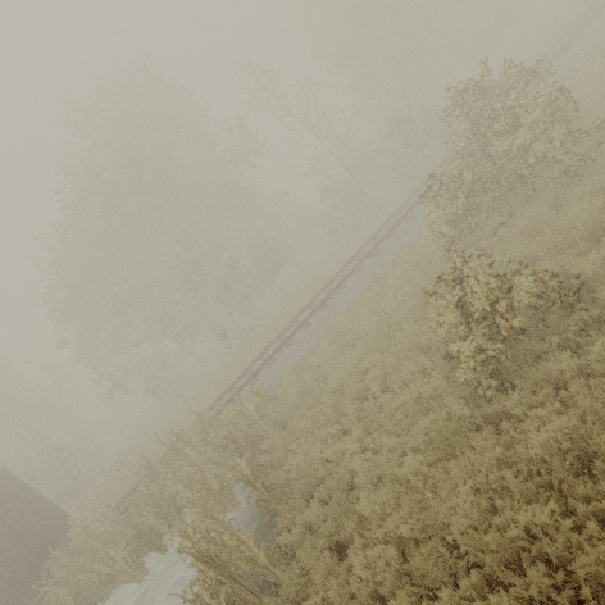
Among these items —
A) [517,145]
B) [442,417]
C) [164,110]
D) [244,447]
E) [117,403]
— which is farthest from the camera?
[117,403]

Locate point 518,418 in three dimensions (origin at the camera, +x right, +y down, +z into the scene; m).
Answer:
(3.39, 1.88, 6.69)

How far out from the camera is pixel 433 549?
536cm

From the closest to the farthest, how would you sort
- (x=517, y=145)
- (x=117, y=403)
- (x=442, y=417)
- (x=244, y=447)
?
(x=442, y=417), (x=517, y=145), (x=244, y=447), (x=117, y=403)

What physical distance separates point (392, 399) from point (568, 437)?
3.84 meters

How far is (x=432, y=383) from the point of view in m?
7.91

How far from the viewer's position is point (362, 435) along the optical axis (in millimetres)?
8736

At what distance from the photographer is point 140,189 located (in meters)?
22.7

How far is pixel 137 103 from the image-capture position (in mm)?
27622

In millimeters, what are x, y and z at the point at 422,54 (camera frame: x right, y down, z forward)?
(7570, -15917, 29438)

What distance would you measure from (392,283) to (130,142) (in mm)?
18367

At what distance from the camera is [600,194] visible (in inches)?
357

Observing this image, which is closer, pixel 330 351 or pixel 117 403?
pixel 330 351

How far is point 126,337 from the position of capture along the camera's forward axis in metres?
25.3

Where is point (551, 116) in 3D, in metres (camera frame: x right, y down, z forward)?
(6.08, -4.52, 11.32)

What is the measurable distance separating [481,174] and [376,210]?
13519mm

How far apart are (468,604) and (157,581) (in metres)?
10.1

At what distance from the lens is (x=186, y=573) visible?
398 inches

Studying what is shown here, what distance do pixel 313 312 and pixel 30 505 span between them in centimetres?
1441

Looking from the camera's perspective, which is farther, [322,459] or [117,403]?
[117,403]

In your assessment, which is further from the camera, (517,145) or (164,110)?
(164,110)

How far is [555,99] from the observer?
35.7ft
